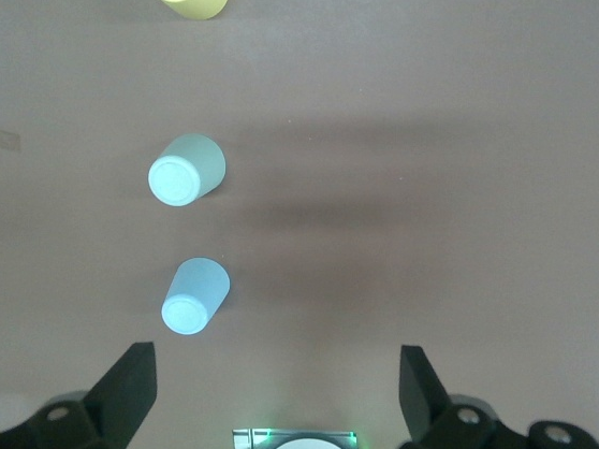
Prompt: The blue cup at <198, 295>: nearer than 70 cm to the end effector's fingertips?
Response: Yes

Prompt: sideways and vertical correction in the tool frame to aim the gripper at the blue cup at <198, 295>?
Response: Left by 12.0 cm; down by 8.9 cm

